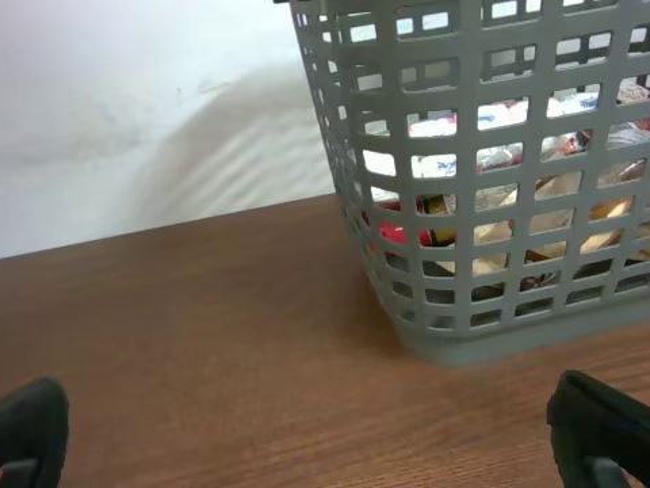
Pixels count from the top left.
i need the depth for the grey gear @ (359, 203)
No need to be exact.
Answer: Not visible.
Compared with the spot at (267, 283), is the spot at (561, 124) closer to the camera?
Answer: Yep.
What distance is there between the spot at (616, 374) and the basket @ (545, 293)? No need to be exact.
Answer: 3 in.
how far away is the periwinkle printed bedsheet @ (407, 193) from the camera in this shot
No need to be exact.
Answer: Not visible.
